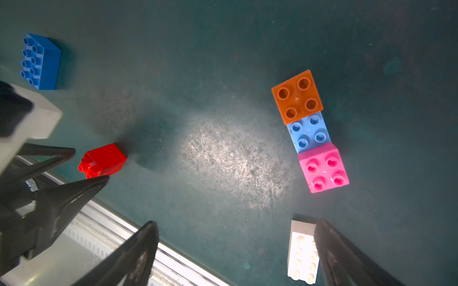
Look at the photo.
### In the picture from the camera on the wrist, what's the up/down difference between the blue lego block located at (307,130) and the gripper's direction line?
Just 2.8cm up.

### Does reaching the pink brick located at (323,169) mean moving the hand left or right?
Right!

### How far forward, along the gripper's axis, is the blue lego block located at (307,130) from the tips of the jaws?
7.8cm.

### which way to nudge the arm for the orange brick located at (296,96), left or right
Looks like right.

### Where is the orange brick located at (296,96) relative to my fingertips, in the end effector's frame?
You'd move 5.2cm right, 6.0cm up and 7.0cm forward.

